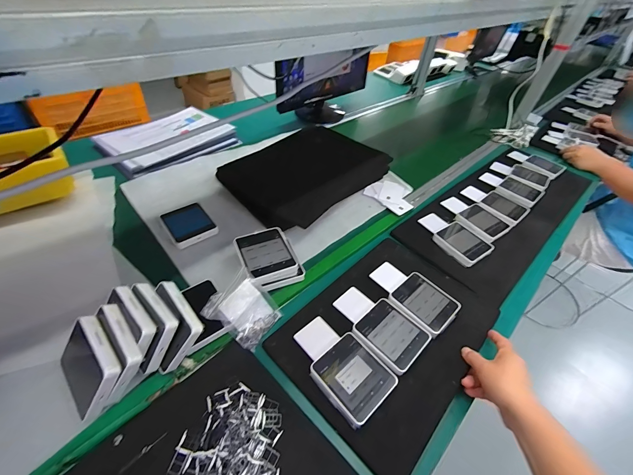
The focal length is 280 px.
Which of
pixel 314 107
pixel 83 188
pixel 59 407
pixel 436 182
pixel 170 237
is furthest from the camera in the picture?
pixel 314 107

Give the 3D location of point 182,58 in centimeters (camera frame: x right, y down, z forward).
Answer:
(-9.9, -13.2, 21.1)

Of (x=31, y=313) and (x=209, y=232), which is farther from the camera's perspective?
(x=209, y=232)

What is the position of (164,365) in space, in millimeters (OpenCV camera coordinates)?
(-200, 168, 374)

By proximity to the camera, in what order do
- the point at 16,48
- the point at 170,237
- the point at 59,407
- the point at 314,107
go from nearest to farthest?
the point at 16,48 < the point at 59,407 < the point at 170,237 < the point at 314,107

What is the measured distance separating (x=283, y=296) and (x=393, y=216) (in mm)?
321

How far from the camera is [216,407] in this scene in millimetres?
367

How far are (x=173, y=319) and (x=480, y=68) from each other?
6.885 ft

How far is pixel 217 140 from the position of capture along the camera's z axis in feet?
2.729

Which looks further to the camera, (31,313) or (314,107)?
(314,107)

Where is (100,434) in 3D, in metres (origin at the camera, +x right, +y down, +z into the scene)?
(-0.260, 0.237, 0.342)

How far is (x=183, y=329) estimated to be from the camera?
366mm

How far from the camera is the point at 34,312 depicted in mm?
408

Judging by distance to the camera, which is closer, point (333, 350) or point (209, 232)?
point (333, 350)

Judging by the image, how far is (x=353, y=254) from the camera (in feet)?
1.902

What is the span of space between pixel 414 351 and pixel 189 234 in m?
0.442

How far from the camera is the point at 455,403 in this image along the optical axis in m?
0.397

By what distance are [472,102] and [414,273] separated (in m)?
1.750

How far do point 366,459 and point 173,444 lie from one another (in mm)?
233

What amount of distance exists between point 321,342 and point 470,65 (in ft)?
6.080

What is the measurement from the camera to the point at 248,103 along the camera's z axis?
39.92 inches

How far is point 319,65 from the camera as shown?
0.899 meters

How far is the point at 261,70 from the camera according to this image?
2.594 feet
